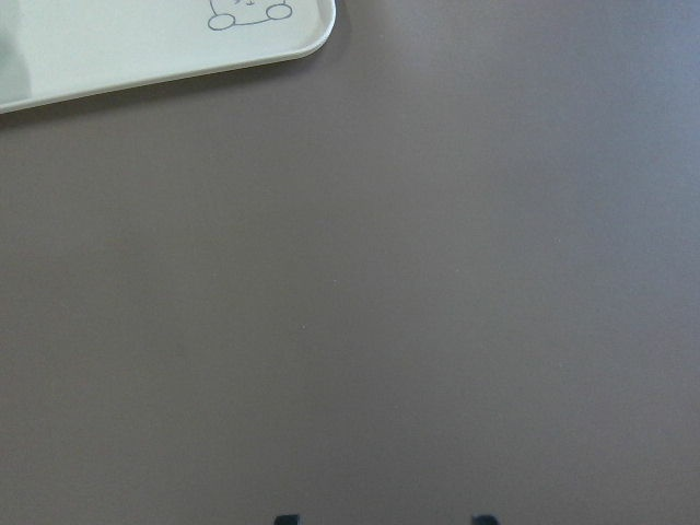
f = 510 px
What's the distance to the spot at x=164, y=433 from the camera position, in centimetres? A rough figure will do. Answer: about 23 cm
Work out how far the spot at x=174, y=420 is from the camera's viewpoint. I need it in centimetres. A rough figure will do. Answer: about 23 cm
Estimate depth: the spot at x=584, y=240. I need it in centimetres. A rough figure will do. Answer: about 25 cm
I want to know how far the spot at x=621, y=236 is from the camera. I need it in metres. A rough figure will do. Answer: about 0.25 m
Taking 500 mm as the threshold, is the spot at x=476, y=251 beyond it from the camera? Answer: no
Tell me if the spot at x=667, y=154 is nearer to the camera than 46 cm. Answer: yes
